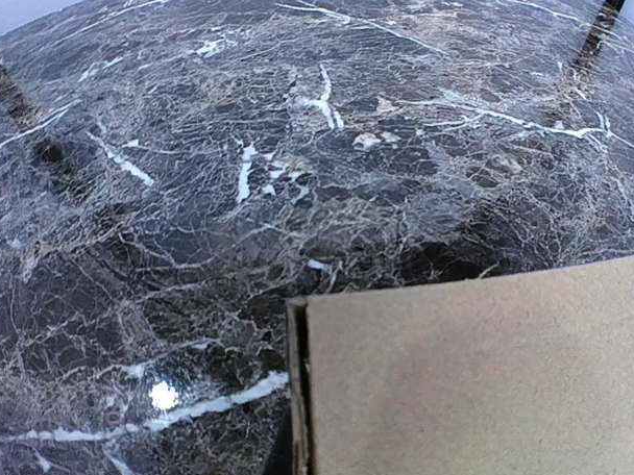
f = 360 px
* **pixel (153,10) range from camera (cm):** 30.2
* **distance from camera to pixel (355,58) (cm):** 24.2
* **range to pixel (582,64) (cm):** 27.1
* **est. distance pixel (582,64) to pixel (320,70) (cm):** 28.4
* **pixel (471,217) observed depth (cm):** 17.4
